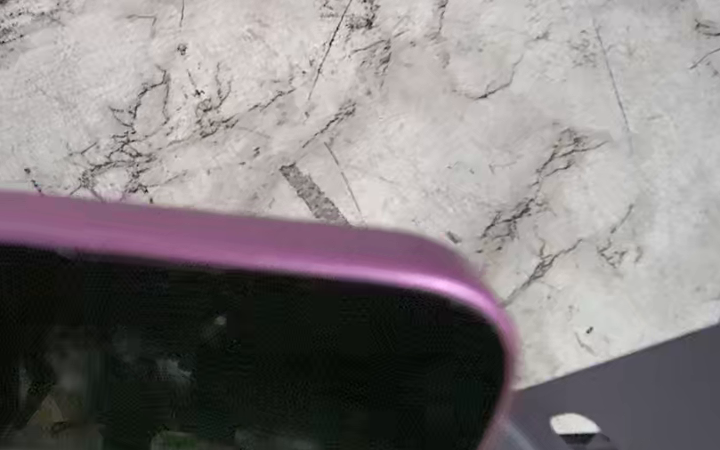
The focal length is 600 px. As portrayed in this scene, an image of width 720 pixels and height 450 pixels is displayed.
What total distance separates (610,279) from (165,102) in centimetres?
19.2

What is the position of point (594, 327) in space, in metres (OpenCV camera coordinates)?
(0.083, 0.038, 0.278)

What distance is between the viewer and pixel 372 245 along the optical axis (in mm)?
57

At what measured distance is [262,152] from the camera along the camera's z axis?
0.26 metres

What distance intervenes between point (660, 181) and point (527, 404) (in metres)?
0.15

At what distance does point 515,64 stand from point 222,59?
0.13 meters

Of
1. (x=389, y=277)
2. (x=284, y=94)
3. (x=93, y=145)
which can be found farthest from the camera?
(x=284, y=94)

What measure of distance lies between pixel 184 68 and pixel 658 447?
7.88 inches

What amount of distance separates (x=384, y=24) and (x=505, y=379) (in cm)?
25.2

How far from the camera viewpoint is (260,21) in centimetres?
27.5

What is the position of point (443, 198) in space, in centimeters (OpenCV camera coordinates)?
(3.0, -1.0, 27.6)

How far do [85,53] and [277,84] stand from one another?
3.38 inches

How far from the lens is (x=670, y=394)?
0.528ft

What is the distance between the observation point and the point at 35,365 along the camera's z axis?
0.173 ft

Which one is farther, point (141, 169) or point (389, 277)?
point (141, 169)

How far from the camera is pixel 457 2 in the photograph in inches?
12.19

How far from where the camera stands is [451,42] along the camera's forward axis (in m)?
0.30

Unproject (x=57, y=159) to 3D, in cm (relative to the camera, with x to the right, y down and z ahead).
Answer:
(-12.3, -2.7, 22.5)

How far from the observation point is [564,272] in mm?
282

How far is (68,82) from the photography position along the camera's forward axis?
237 mm

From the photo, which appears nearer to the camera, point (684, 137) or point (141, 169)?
point (141, 169)

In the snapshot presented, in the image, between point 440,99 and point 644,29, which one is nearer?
point 440,99

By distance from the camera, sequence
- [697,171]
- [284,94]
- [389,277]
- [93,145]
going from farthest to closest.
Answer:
[697,171] > [284,94] > [93,145] > [389,277]
